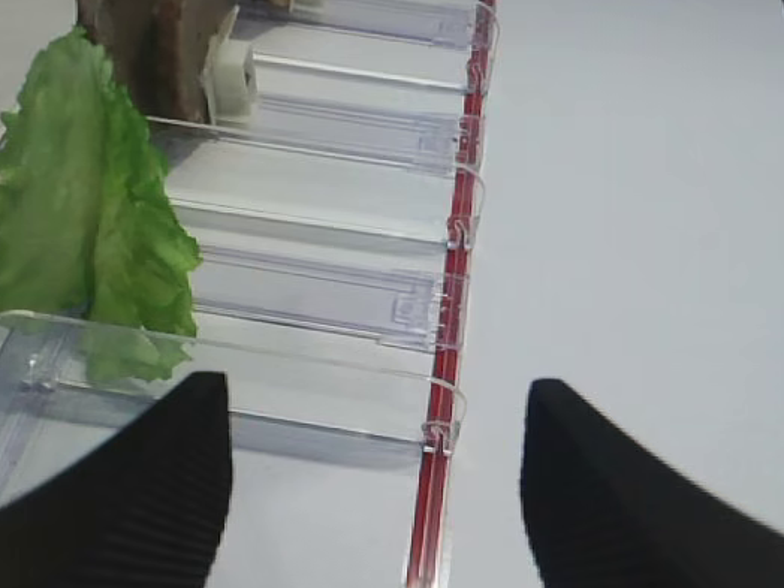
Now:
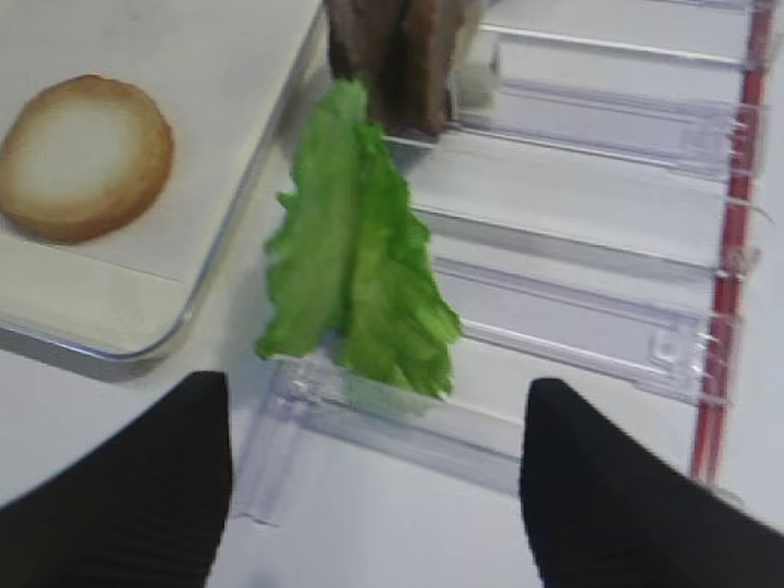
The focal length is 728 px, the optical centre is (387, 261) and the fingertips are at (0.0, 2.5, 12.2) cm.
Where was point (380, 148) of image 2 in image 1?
[121, 96]
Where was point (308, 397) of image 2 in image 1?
[44, 385]
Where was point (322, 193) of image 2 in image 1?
[56, 132]
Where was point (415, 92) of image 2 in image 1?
[165, 76]
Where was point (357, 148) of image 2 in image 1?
[97, 99]
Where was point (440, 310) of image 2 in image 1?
[179, 240]
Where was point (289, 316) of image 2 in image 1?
[16, 260]
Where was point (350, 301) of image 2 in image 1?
[93, 275]
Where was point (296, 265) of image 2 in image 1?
[24, 198]
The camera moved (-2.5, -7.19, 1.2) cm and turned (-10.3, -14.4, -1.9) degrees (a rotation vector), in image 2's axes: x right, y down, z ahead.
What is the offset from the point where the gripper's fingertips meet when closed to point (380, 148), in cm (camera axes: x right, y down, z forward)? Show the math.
Match in image 1: (121, 96)
Lens distortion: small
With the camera's turn undone = (121, 96) rotated by (10.3, 14.4, 1.9) degrees = (313, -41)
Shift in y = -41 − 148 = -189 px
Pixels from centre = -41 − 261 = -302 px
Depth = (focal length × move down − pixels from centre × move ahead) ÷ shift = (728 × (-7.19) − (-302) × 1.2) ÷ (-189) = (-5234.32 − (-362.4)) ÷ (-189) = -4871.92 ÷ (-189) = 25.8 cm
Right of the camera = (x − centre x) × depth ÷ focal length = (380 − 387) × 25.8 ÷ 728 = -0.2 cm
Down from the camera = (y − centre y) × depth ÷ focal length = (148 − 261) × 25.8 ÷ 728 = -4.0 cm
Offset = (right, down, depth) − fingertips = (-0.2, -4.0, 25.8) − (0.0, 2.5, 12.2) = (-0.2, -6.5, 13.6) cm
Would the fingertips close on that exact spot? no
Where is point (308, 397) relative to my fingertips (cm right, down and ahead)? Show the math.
Match in image 1: (44, 385)
Lens distortion: small
With the camera's turn undone = (44, 385) rotated by (10.3, 14.4, 1.9) degrees = (249, 240)
Shift in y = 240 − 397 = -157 px
Pixels from centre = 240 − 261 = -21 px
Depth = (focal length × move down − pixels from centre × move ahead) ÷ shift = (728 × (-7.19) − (-21) × 1.2) ÷ (-157) = (-5234.32 − (-25.2)) ÷ (-157) = -5209.12 ÷ (-157) = 33.2 cm
Right of the camera = (x − centre x) × depth ÷ focal length = (308 − 387) × 33.2 ÷ 728 = -3.6 cm
Down from the camera = (y − centre y) × depth ÷ focal length = (397 − 261) × 33.2 ÷ 728 = 6.2 cm
Offset = (right, down, depth) − fingertips = (-3.6, 6.2, 33.2) − (0.0, 2.5, 12.2) = (-3.6, 3.7, 21.0) cm
Would the fingertips close on that exact spot? no
